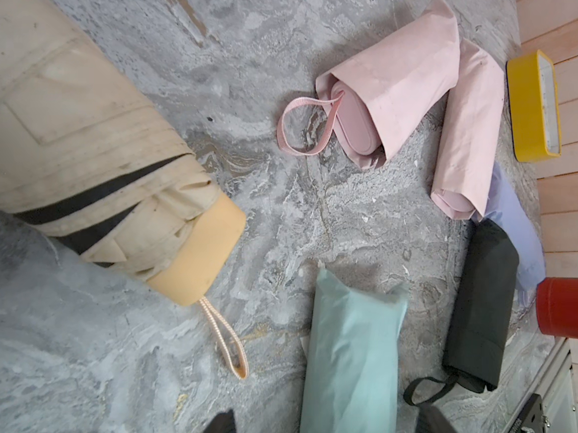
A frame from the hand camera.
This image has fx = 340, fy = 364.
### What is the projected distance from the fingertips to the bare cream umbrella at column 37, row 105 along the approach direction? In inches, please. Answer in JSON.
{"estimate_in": 1.9}

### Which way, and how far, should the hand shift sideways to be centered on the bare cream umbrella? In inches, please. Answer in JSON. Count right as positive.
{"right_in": -3.5}

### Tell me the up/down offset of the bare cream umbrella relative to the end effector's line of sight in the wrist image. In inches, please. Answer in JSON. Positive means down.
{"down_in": -2.9}

